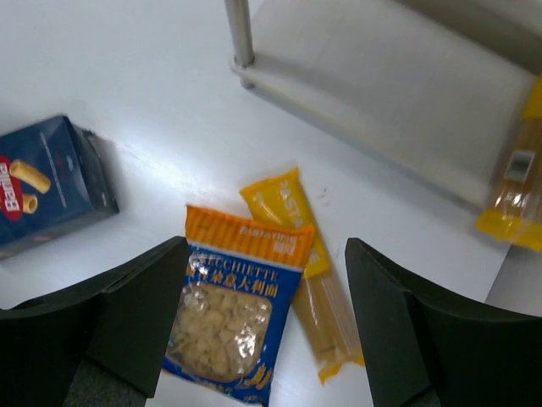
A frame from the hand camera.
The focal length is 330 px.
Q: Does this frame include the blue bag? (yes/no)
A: yes
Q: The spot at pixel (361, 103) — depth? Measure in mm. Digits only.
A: 448
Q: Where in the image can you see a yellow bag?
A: (318, 297)
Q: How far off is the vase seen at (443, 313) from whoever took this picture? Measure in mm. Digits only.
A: no vase in this image
